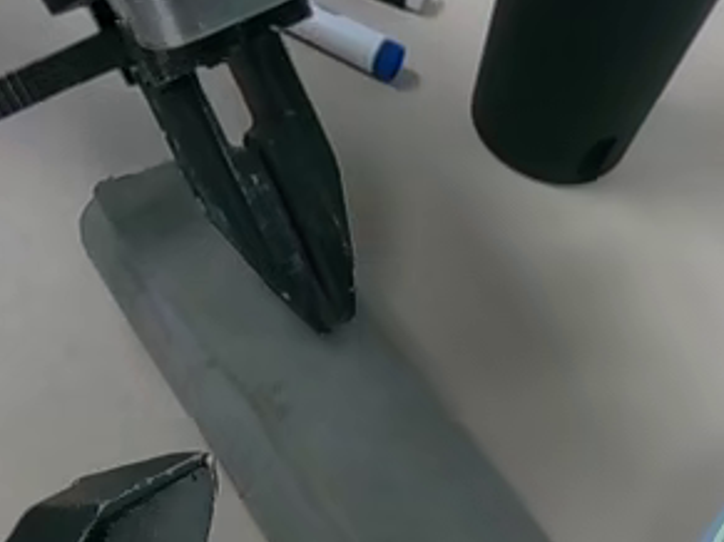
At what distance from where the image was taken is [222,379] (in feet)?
0.788

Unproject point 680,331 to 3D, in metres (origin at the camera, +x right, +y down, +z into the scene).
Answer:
(0.101, 0.019, 0.305)

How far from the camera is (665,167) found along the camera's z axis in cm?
35.0

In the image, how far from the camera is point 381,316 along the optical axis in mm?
287

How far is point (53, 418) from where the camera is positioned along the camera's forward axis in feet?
0.825

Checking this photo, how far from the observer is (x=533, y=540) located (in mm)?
222

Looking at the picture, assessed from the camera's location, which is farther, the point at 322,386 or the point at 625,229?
the point at 625,229

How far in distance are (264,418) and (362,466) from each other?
0.026m

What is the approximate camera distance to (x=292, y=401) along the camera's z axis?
23.7cm

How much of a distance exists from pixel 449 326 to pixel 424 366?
0.018 m

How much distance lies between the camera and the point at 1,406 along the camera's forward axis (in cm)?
25.1

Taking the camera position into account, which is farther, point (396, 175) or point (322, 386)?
point (396, 175)

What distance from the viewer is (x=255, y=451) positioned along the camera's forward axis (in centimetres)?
23.4

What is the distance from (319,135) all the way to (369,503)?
0.090m

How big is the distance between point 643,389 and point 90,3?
7.17 inches

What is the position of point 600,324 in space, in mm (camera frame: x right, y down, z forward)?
(75, 17, 301)

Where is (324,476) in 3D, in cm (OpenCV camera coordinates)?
(-0.8, 4.8, 22.5)

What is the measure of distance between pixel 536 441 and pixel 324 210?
3.47 inches

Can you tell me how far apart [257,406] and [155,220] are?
6.4cm

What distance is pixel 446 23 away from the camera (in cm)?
37.2
